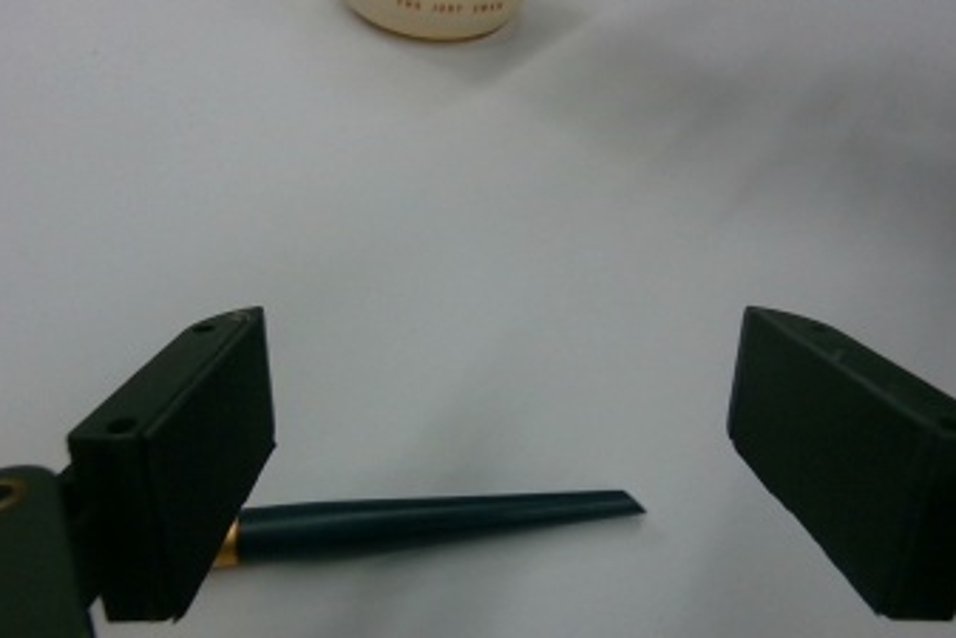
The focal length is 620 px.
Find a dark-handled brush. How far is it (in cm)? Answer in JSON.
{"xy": [435, 517], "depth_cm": 15.4}
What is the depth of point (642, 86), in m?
0.310
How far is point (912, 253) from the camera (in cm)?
25.4
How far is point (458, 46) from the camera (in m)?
0.313
